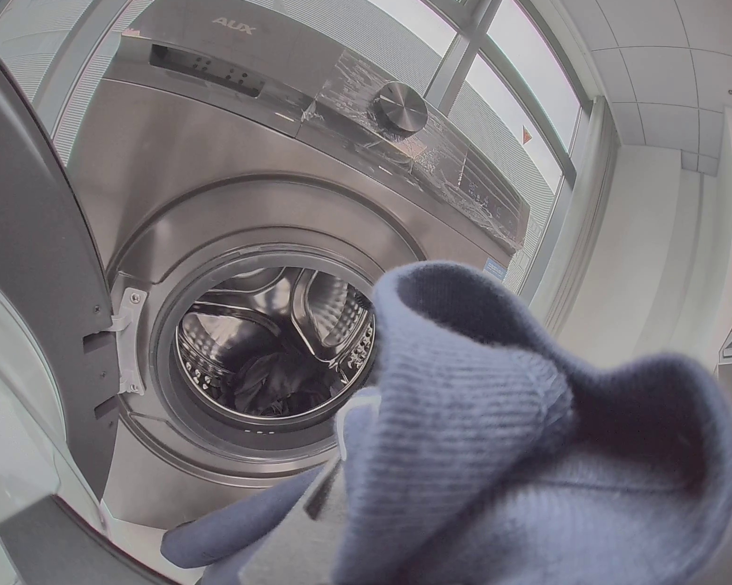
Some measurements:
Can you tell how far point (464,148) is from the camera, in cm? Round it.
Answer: 27
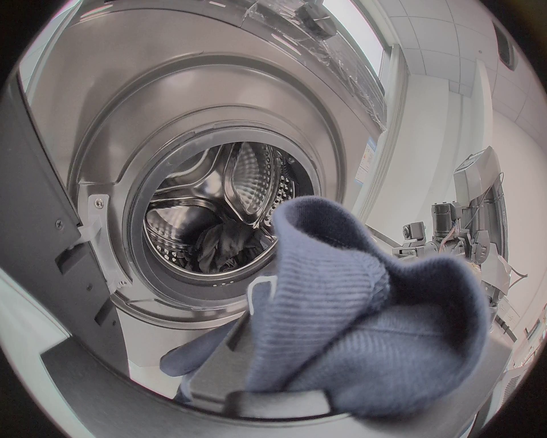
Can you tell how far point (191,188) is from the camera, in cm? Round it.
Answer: 39
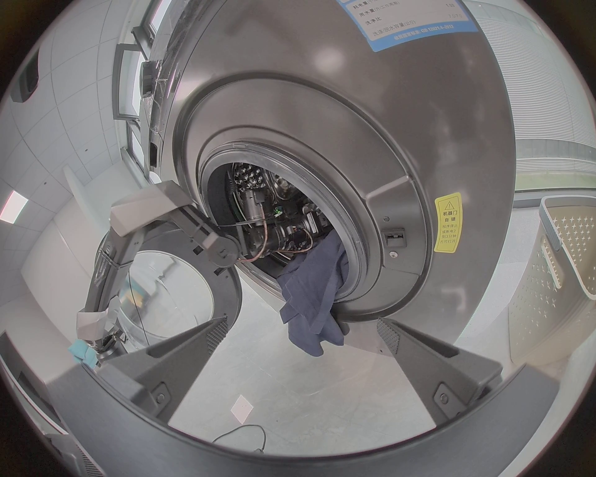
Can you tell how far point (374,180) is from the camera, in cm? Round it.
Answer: 11
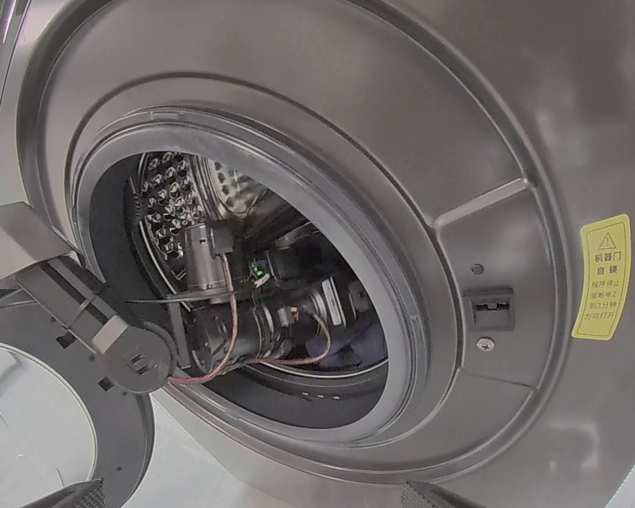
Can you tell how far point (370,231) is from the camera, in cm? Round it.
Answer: 14
